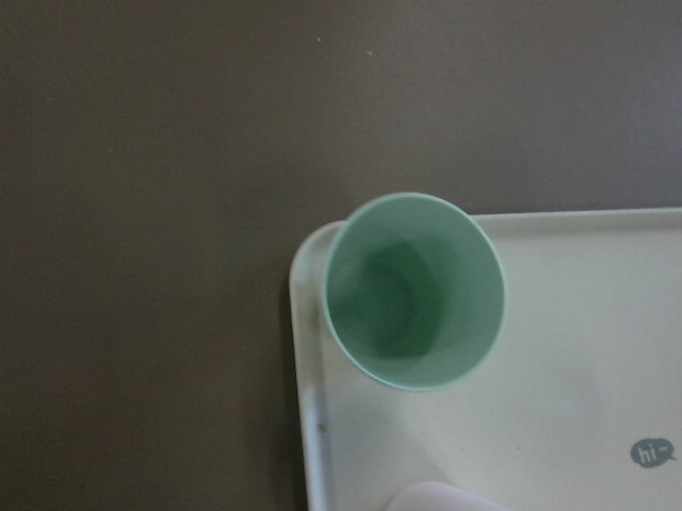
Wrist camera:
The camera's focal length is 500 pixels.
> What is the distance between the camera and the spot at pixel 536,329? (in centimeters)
28.4 cm
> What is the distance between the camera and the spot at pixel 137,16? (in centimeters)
28.3 cm
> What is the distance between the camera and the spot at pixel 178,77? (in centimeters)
28.1 cm
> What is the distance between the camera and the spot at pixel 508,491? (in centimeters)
26.7 cm
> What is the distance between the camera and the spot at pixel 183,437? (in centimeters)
25.1 cm
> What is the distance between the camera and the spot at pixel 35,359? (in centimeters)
24.7 cm
